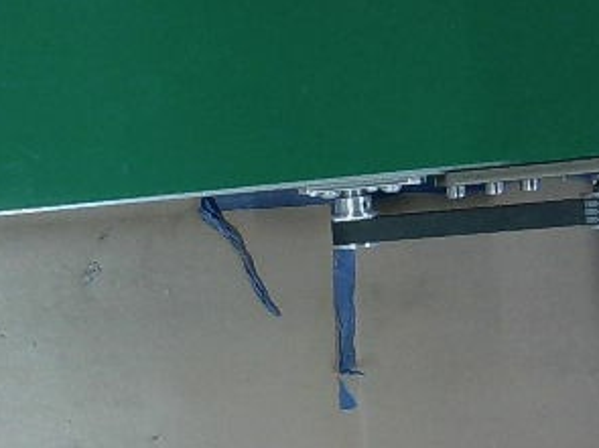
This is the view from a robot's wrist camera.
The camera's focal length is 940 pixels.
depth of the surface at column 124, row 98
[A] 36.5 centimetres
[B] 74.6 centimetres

A

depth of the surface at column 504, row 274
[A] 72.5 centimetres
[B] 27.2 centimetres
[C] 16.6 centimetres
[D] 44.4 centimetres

D

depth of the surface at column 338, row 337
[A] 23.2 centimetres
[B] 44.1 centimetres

B

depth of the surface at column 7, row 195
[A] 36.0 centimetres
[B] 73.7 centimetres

A

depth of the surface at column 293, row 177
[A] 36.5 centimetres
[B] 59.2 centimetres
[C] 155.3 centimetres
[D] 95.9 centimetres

A

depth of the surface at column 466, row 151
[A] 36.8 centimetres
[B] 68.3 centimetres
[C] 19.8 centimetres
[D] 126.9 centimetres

A

